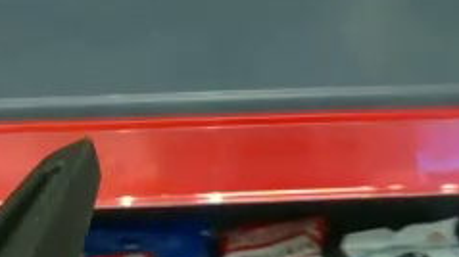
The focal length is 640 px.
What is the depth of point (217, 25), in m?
0.32
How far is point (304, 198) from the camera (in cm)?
28.1
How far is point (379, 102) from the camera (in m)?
0.28
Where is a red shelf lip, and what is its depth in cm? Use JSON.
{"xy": [348, 154], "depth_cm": 27.5}
